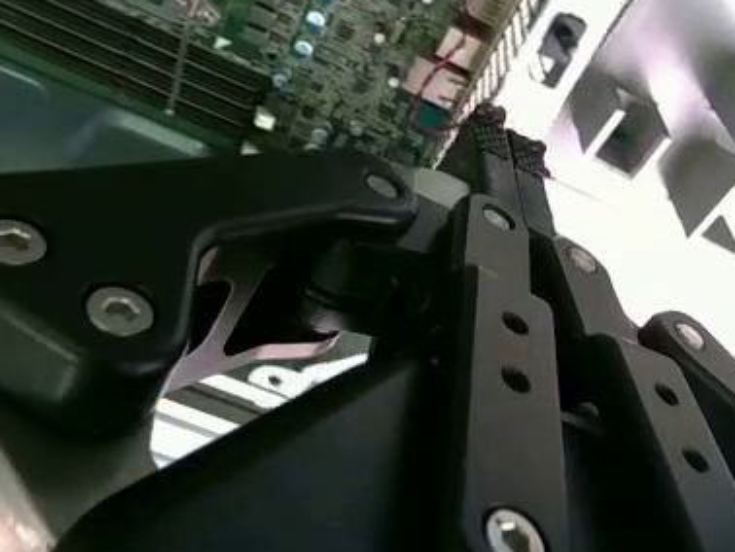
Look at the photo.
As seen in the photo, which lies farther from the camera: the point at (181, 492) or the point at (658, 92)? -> the point at (658, 92)
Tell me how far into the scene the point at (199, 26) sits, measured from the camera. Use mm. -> 350 mm
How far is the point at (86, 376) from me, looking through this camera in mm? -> 70 mm
